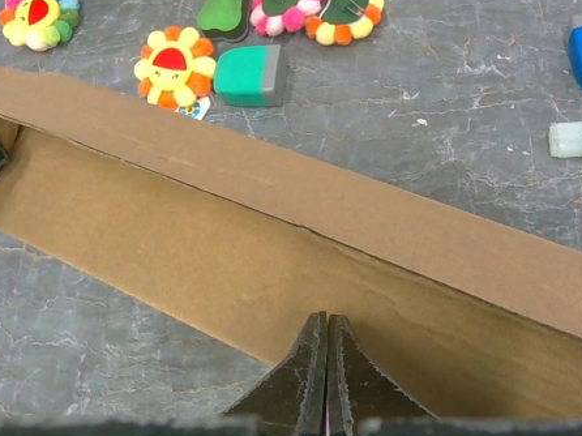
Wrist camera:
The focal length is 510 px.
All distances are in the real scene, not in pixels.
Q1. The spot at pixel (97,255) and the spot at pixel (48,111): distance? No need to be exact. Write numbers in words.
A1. Forty-nine millimetres

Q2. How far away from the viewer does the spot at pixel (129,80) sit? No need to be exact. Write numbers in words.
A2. Four hundred fifty-five millimetres

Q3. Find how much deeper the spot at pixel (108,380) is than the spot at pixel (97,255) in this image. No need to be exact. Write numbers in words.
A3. One hundred seventy-nine millimetres

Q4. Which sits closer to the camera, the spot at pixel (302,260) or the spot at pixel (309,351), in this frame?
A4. The spot at pixel (309,351)

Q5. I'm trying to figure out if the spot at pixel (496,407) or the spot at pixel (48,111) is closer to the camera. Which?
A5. The spot at pixel (496,407)

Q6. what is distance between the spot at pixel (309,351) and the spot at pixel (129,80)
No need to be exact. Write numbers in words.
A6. Four hundred millimetres

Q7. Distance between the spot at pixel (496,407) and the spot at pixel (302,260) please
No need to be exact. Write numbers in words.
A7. Sixty-nine millimetres

